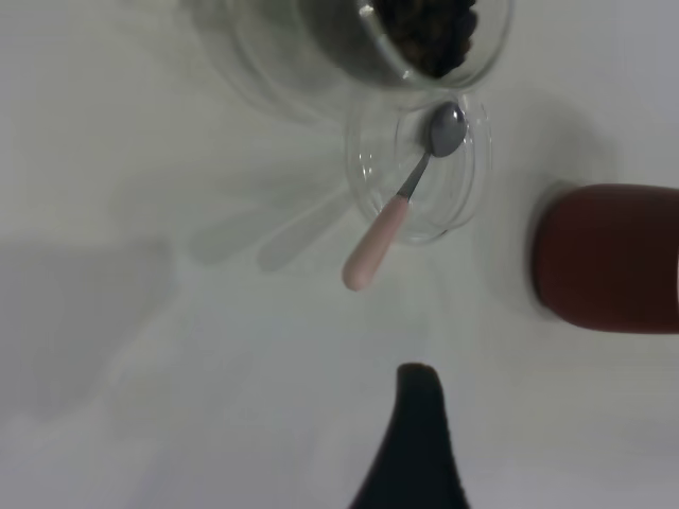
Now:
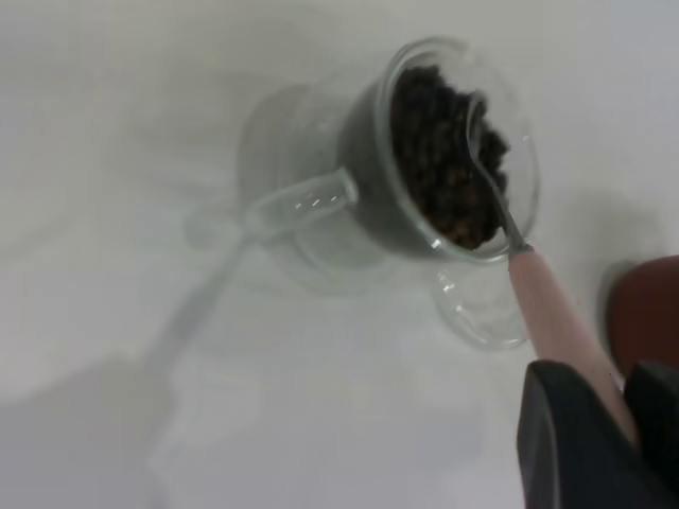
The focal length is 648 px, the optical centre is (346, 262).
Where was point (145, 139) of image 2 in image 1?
out of view
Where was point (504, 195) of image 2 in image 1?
[470, 36]
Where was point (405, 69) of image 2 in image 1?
out of view
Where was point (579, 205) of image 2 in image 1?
[543, 111]
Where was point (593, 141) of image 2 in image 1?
[575, 52]
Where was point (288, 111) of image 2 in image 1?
out of view
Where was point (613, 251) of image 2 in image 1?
[563, 170]
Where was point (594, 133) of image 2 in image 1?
[578, 44]
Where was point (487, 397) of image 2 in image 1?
[400, 269]
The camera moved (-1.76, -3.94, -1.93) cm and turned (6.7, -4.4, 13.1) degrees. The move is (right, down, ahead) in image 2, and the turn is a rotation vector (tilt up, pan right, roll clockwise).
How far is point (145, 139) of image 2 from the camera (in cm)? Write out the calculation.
Match in image 1: out of view, so can't triangulate
Estimated depth ~ 25.6 cm
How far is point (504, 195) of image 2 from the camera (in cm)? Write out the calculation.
Match in image 1: (470, 36)
Lens distortion: small
Corrected for the turn = (470, 36) rotated by (-6.7, 4.4, -13.1) degrees = (471, 88)
Parallax in y = 88 - 195 = -107 px
Pixels from centre = 88 - 262 = -174 px
Depth = (focal length * move down - pixels from centre * move ahead) / parallax = (648 * (-3.94) - (-174) * (-1.93)) / (-107) = (-2553.12 - 335.82) / (-107) = -2888.94 / (-107) = 27.0 cm
